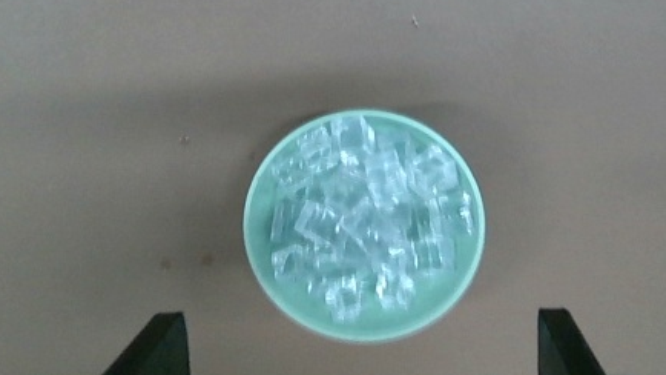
<question>Before I do anything, I need to know how wide the green bowl at (x=438, y=295) is. I need it in mm.</question>
<answer>Looks like 134 mm.</answer>
<question>Before I do anything, I need to know how wide the ice at (x=353, y=134) is. I need it in mm.</question>
<answer>Looks like 22 mm.</answer>
<question>depth from camera for the ice at (x=353, y=134)
I need it in mm.</question>
<answer>It's 333 mm away.</answer>
<question>How far away does the green bowl at (x=438, y=295) sit from the point where this was shot? I need it in mm.</question>
<answer>About 344 mm from the camera.</answer>
